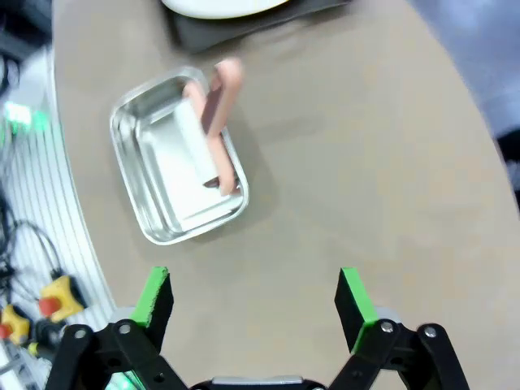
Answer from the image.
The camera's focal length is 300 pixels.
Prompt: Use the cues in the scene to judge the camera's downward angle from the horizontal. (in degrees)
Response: 83°

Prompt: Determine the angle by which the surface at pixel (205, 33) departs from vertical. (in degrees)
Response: 89°

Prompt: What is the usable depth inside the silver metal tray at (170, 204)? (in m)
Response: 0.057 m

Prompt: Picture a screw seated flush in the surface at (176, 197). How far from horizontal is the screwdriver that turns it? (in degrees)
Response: 89°

